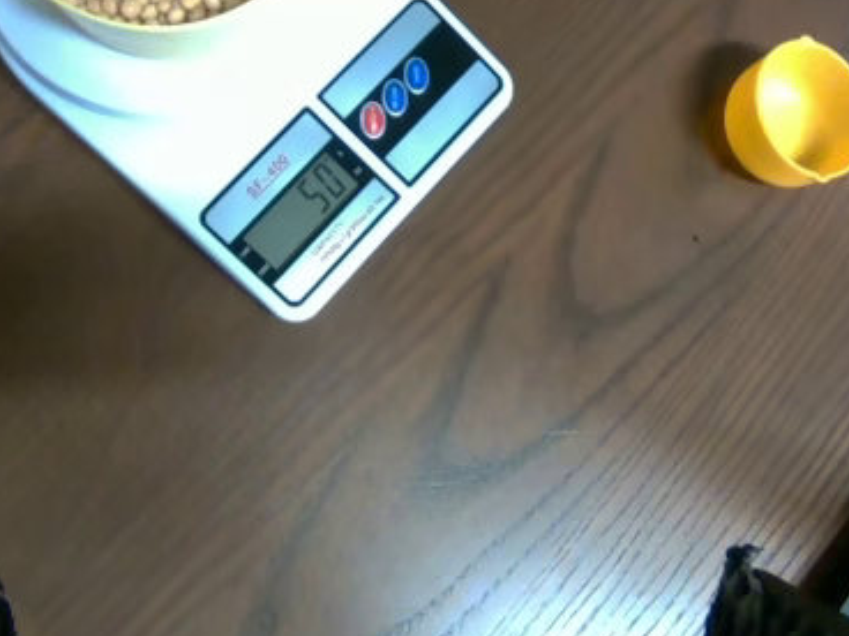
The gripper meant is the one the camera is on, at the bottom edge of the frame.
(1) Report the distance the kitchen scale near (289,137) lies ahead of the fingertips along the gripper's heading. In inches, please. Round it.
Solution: 10
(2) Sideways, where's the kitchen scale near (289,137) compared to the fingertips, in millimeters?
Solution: 31 to the left
